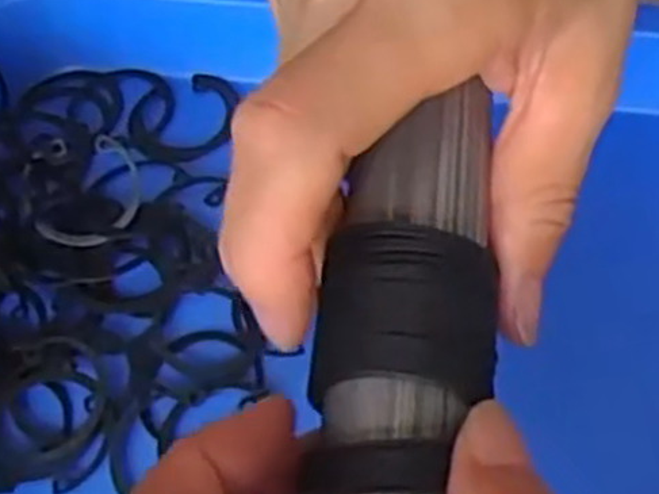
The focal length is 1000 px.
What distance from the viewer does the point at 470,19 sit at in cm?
17.4

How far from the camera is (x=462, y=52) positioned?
0.578 feet

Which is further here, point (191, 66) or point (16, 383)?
point (191, 66)

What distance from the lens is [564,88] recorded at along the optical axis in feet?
0.67

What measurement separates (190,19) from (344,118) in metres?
0.21

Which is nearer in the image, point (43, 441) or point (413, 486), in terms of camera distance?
point (413, 486)

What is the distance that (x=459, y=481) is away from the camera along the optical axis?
0.17 metres

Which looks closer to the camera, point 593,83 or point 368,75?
point 368,75

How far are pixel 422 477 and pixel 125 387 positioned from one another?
0.16 metres

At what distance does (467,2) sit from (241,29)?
196mm

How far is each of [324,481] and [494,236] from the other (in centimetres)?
6.0

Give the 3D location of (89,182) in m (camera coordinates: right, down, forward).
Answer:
(-0.079, -0.023, 0.351)

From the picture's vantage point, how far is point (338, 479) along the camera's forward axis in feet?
0.59

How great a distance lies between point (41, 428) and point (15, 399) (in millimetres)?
12

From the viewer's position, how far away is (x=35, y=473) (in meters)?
0.30

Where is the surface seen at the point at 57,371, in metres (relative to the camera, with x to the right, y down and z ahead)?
(-0.078, 0.035, 0.315)

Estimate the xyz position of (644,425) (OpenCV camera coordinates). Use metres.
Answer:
(0.093, 0.053, 0.291)

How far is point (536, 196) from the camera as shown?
0.20 metres

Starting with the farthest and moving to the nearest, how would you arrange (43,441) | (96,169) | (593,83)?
(96,169), (43,441), (593,83)

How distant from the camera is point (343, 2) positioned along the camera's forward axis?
18.5 cm

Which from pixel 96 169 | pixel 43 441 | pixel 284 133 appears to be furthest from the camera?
pixel 96 169

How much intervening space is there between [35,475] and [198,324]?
0.195 ft

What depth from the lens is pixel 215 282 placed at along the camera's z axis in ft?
1.07
